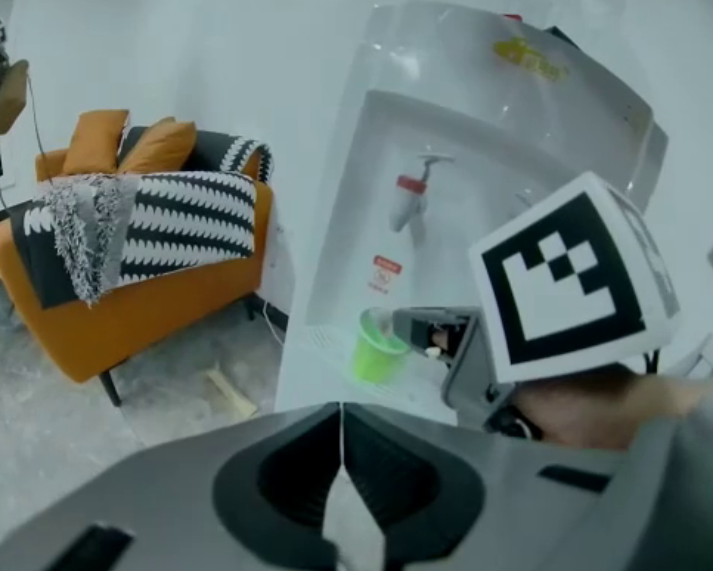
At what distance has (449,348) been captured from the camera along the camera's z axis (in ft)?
0.445

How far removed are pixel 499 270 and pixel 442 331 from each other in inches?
2.47

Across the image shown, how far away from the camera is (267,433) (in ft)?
0.217

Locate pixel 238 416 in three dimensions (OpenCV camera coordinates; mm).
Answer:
(-341, 382, 537)

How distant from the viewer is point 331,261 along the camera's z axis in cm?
26.4

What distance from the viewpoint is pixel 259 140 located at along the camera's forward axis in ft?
1.916

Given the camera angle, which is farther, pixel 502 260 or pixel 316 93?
pixel 316 93

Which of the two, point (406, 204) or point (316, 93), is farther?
point (316, 93)

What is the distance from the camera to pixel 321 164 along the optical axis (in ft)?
1.789

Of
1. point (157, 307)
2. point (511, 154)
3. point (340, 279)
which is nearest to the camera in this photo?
point (511, 154)

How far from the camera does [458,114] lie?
14.8 cm

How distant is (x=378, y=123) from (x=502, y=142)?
0.111 metres

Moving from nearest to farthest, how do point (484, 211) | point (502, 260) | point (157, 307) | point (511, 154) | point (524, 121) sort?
point (502, 260) → point (524, 121) → point (511, 154) → point (484, 211) → point (157, 307)

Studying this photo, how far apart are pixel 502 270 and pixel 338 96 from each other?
602mm

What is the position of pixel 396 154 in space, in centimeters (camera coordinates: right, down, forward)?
(4.1, -13.2, 20.5)

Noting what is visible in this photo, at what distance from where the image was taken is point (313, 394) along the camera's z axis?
0.374 m

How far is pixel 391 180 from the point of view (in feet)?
0.716

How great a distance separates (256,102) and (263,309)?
737mm

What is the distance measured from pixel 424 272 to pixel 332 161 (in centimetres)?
15.2

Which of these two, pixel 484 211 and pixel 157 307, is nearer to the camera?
pixel 484 211

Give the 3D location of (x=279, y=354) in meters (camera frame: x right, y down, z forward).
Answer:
(-0.278, 0.253, 0.758)

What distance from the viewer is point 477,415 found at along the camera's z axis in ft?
0.293
